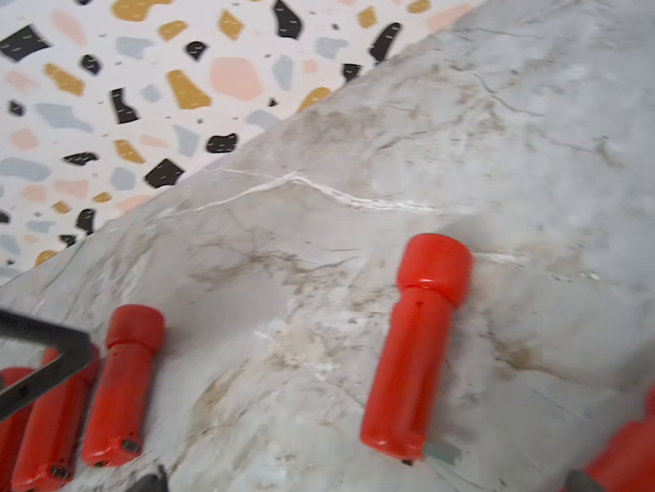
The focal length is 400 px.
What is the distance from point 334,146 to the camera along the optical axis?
1.414 feet

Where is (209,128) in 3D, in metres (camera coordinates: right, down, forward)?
(-0.154, -0.146, 0.563)

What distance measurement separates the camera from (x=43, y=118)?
54.1cm

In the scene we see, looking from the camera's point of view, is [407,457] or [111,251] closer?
[407,457]

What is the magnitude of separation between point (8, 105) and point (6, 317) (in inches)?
18.39

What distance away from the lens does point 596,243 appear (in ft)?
0.756

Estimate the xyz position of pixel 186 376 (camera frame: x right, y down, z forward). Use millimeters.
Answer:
(-118, 104, 349)

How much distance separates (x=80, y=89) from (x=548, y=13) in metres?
0.527

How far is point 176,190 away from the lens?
563 millimetres

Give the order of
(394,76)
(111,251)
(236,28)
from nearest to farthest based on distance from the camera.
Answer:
(394,76)
(236,28)
(111,251)

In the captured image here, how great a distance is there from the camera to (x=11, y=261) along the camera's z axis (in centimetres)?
68.9

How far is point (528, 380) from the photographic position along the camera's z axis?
0.685ft

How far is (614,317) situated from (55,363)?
0.280m

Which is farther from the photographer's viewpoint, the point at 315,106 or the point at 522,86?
the point at 315,106

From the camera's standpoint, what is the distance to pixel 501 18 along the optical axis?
40.8cm

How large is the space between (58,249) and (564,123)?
727 mm

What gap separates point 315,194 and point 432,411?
239 mm

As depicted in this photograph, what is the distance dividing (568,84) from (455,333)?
217 mm

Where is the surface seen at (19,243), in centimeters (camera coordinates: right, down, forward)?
(-47.2, -0.1, 66.9)

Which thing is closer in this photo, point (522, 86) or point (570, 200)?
point (570, 200)

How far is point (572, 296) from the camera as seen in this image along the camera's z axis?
0.221 m

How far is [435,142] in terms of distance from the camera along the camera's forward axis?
13.95 inches

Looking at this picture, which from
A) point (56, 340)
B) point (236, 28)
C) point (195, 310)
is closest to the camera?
point (56, 340)
